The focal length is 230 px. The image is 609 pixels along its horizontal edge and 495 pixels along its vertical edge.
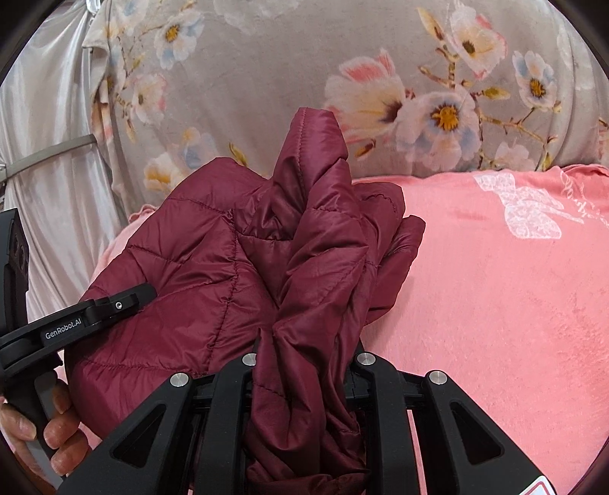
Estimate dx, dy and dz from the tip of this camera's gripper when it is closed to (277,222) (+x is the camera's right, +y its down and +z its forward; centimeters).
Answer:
(-1.8, -5.6, 1.0)

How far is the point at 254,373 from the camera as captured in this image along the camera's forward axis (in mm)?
75

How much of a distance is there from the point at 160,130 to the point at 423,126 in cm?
63.1

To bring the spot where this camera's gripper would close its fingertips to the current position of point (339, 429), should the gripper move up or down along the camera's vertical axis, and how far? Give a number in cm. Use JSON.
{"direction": "down", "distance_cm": 2.2}

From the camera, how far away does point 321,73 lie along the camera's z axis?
34.1 cm

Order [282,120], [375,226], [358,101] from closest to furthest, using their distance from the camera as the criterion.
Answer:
1. [375,226]
2. [358,101]
3. [282,120]

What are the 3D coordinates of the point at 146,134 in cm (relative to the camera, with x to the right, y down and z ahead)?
(-43.9, -33.3, 48.2)

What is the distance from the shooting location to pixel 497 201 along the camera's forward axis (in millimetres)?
314

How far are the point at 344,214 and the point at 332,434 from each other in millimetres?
92

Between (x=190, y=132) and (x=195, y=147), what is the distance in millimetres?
43

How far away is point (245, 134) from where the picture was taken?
46.6 cm

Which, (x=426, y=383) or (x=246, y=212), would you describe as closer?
(x=426, y=383)

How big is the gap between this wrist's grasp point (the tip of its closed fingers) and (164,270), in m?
0.116

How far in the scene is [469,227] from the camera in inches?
11.07

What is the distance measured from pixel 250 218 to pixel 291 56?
15.24 inches

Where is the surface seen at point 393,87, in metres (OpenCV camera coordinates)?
(0.162, -0.308, 0.333)

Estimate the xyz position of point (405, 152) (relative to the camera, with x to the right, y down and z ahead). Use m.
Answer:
(0.207, -0.212, 0.429)

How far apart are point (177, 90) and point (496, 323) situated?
701mm

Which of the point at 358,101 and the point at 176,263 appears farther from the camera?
the point at 358,101

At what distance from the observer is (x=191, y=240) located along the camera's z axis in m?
0.166

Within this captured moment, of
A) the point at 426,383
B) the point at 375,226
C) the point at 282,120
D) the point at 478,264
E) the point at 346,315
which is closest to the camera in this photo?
the point at 426,383

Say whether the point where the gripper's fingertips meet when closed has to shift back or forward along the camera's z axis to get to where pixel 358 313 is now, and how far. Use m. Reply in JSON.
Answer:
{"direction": "back", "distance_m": 0.039}

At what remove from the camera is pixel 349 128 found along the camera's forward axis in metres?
0.410

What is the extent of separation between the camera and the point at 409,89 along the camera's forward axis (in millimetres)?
330

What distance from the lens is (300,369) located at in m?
0.072

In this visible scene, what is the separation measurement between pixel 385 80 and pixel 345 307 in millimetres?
433

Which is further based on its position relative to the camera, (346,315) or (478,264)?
(478,264)
